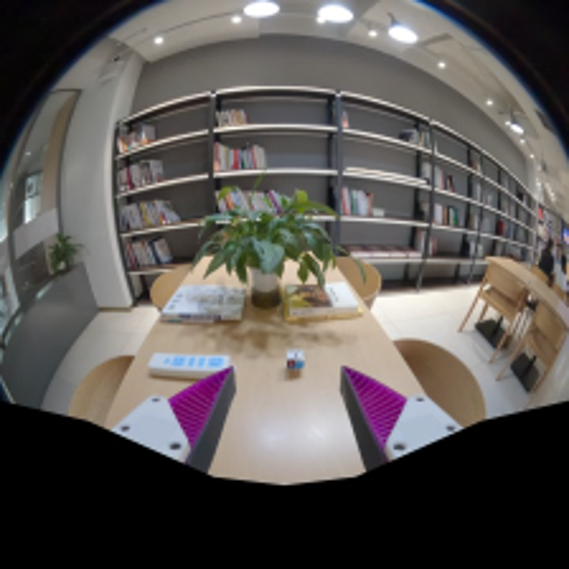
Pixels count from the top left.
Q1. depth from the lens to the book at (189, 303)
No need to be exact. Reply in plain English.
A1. That's 644 mm.

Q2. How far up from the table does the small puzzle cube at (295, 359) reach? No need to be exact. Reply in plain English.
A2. It stands 50 mm high.

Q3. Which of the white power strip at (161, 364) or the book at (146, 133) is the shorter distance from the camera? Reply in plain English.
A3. Going with the white power strip.

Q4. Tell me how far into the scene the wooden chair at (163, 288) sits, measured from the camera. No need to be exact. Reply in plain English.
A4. I'd estimate 922 mm.

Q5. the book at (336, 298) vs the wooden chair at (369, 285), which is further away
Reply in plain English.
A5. That would be the wooden chair.

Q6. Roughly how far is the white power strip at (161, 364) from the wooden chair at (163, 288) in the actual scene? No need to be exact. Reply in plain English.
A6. My estimate is 605 mm.

